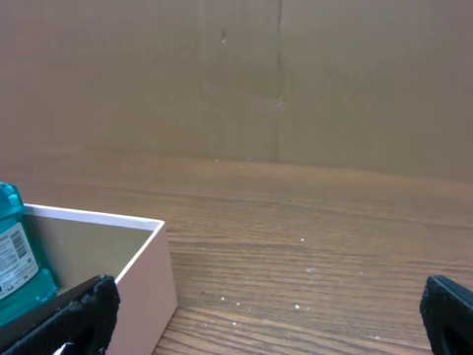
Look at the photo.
Input: Along the approach axis only, how far from the fingertips to the bottle @ (4, 285), in inches? Round it. Digits only.
Output: 5
Input: right shift needed to reach the bottle @ (4, 285)? True or false?
Output: False
